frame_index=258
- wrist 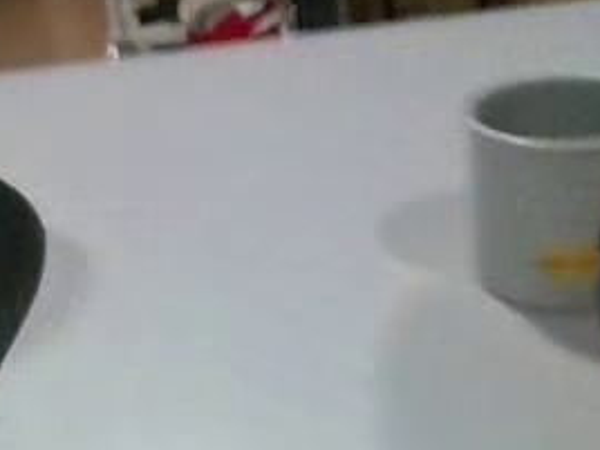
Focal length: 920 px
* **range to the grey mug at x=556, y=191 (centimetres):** 34.2
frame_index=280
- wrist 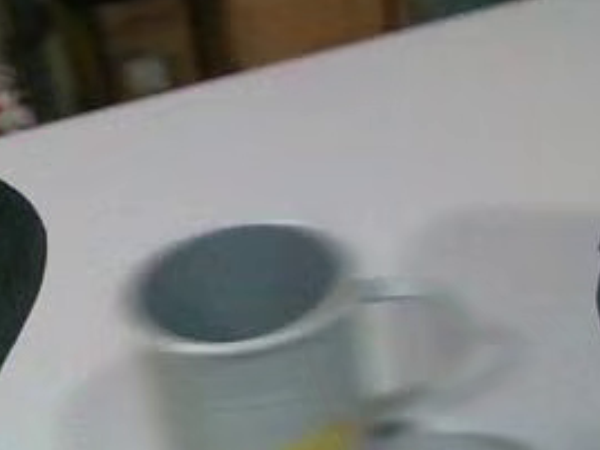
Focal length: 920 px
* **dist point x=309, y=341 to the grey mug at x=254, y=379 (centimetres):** 2.1
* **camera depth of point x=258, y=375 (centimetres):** 27.6
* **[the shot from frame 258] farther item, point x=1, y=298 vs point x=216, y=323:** point x=216, y=323
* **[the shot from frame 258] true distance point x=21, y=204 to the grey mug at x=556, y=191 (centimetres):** 27.2
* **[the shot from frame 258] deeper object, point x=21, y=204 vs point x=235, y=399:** point x=235, y=399
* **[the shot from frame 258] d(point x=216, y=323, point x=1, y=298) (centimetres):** 30.7
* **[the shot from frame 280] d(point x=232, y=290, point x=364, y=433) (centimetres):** 7.0
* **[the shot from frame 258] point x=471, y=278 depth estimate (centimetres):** 41.0
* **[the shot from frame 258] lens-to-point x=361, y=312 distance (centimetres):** 39.6
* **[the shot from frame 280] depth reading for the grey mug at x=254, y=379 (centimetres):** 27.7
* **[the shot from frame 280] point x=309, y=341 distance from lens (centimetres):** 28.1
